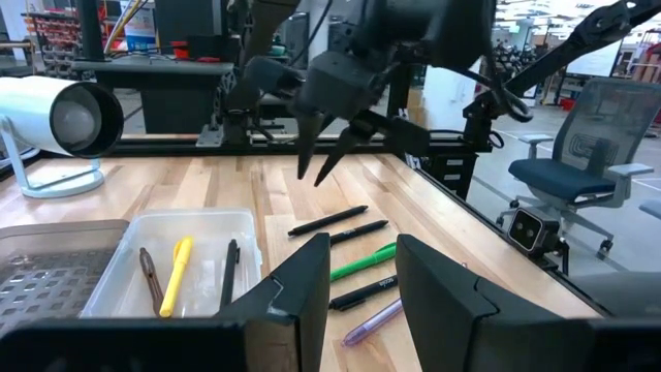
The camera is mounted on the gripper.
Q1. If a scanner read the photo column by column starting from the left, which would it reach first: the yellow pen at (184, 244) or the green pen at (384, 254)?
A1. the yellow pen

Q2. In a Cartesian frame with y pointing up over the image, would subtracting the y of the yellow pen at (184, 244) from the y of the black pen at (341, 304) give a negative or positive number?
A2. negative

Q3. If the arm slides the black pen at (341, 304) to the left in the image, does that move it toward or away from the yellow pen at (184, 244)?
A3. toward

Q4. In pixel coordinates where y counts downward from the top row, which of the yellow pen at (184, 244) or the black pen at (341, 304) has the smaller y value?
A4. the yellow pen

